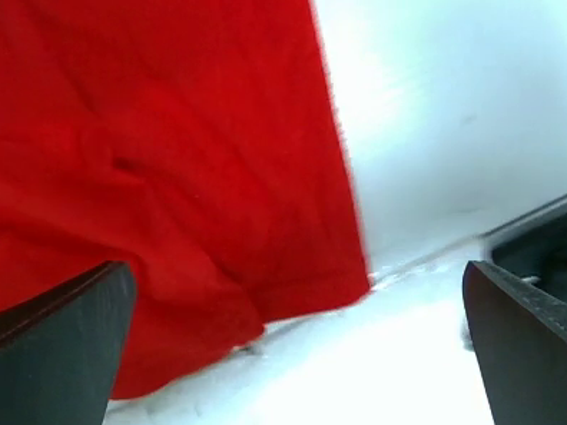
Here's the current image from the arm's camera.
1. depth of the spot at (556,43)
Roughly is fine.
0.29 meters.
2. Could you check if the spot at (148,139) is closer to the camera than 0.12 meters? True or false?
False.
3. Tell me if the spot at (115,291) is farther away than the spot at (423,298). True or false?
False.
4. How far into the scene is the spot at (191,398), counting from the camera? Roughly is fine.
0.30 meters.
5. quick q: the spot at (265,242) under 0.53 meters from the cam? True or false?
True.
